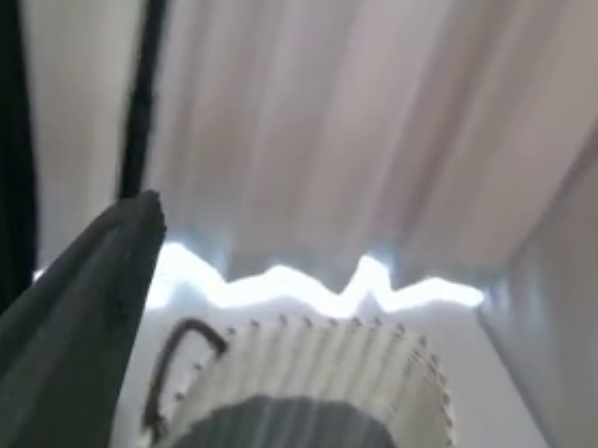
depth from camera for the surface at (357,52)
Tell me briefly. I'd say 45.6 in.
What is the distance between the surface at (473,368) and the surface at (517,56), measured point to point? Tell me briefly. I get 27.4 in.
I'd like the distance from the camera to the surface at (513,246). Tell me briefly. Approximately 62.0 in.
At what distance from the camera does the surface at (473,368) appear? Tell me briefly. Looks like 59.6 in.
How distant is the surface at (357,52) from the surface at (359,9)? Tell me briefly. Around 3.0 in, point to point.
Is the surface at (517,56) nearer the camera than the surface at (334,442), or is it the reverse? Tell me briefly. The surface at (334,442) sits closer.
